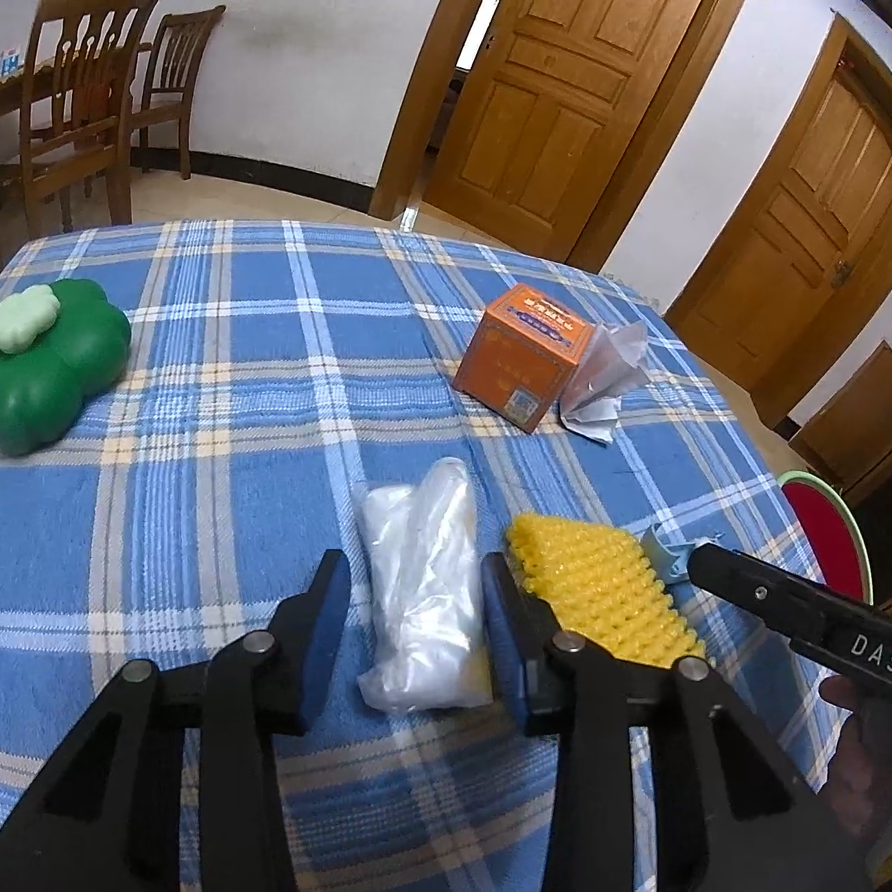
Prompt: To centre the green clover-shaped container located at (90, 326) by extending the frame, which side should I extend, right or left?
Response: left

Prompt: Suppose the photo fades out column by column, beginning on the left. Is the green clover-shaped container located at (90, 326) gone before the middle of the picture?
Response: yes

